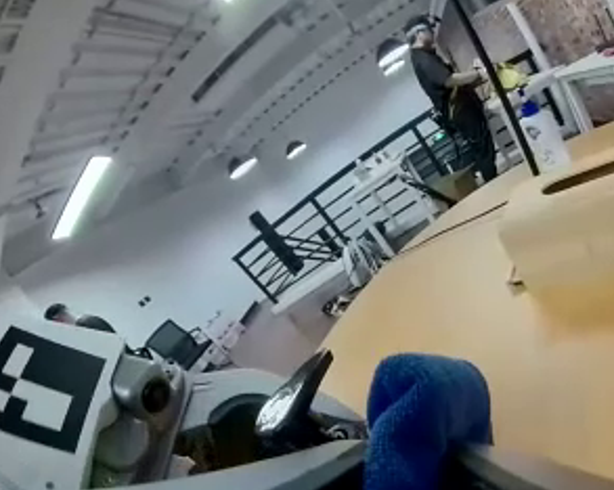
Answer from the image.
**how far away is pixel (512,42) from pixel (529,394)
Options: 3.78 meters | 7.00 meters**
3.78 meters

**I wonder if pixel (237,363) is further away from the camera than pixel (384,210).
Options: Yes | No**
Yes

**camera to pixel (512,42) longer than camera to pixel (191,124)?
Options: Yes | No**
No

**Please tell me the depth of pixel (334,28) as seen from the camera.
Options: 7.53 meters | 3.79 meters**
3.79 meters

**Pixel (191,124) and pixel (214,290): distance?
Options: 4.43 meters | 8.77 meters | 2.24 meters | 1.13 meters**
2.24 meters

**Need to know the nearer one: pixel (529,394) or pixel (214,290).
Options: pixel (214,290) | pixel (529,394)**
pixel (529,394)

